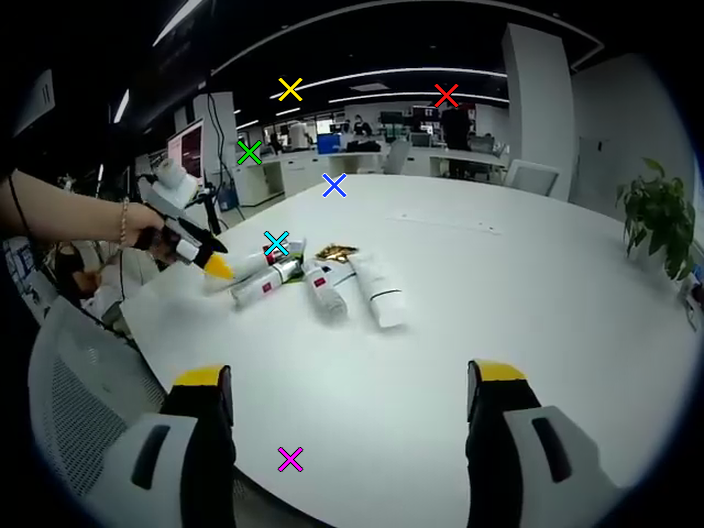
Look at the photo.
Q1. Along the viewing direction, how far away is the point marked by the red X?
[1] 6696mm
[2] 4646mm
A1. 2

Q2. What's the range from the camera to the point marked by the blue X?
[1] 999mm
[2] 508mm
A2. 1

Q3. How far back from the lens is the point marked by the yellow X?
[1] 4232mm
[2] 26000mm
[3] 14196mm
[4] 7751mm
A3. 1

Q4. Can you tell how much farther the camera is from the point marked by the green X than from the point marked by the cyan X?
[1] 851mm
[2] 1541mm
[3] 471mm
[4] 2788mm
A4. 4

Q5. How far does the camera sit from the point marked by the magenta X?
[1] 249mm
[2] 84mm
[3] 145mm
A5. 3

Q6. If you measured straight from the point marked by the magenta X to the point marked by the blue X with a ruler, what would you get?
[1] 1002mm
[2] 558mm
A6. 1

